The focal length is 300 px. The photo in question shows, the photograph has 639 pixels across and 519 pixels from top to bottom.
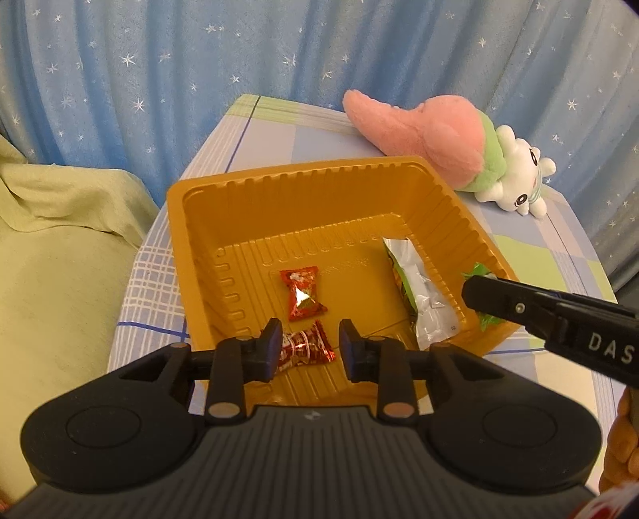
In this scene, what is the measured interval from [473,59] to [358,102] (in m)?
0.251

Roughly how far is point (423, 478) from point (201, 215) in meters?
0.242

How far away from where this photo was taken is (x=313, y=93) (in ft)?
1.740

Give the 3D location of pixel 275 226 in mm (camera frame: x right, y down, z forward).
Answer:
(-36, -25, 285)

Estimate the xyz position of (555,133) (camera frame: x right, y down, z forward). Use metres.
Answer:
(0.590, -0.292, 0.501)

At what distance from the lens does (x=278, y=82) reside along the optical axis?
1.659ft

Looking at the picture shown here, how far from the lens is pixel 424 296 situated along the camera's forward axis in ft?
0.837

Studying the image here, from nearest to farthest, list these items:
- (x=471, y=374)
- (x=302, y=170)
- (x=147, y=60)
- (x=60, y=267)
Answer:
(x=471, y=374) → (x=302, y=170) → (x=147, y=60) → (x=60, y=267)

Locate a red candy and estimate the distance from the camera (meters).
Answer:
(306,345), 0.218 meters

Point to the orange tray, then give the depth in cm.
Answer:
(280,180), 25.5 cm

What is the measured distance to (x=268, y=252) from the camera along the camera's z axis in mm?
278

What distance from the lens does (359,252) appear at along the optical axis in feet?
0.987

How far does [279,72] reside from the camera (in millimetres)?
489

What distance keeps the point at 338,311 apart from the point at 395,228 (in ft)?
0.430

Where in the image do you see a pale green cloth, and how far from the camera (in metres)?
(60, 256), 0.568 metres

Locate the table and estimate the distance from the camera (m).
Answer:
[272,132], 0.414 m

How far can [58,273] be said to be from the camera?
1.776ft

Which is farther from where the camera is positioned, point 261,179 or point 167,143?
point 167,143

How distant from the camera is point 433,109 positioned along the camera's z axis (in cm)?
34.9

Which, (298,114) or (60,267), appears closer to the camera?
(298,114)

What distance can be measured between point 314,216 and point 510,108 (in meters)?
0.599
